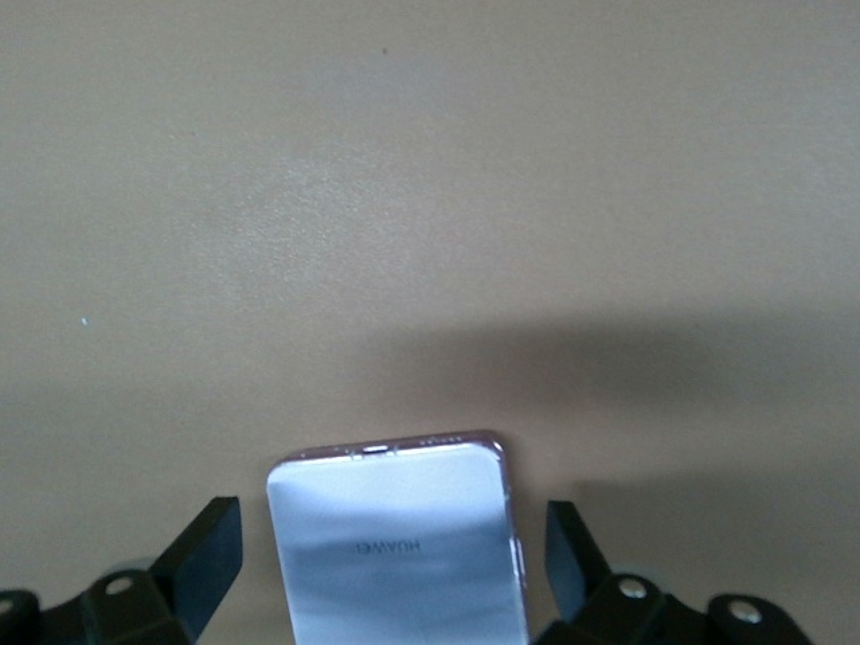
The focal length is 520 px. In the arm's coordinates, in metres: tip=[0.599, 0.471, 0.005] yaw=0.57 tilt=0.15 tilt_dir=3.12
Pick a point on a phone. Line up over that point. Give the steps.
Phone: at (397, 536)
Where the gripper would land: (399, 513)
Error right in the image ≈ 0.000 m
Error up in the image ≈ -0.006 m
Image right, in the arm's axes = (cos(yaw), sin(yaw)) = (cos(0.57), sin(0.57)) = (0.842, 0.540)
Image up, in the arm's axes = (-sin(yaw), cos(yaw)) = (-0.540, 0.842)
Move = error right × image right + error up × image up = 0.000 × (0.842, 0.540) + (-0.006) × (-0.540, 0.842) = (0.003, -0.005) m
Target = tip + move = (0.599, 0.471) + (0.003, -0.005) = (0.602, 0.466) m
Length of the move = √(0.003² + (-0.005)²) = 0.006 m
Lined up before moving (within 0.02 m)? 0.006 < 0.02, so yes
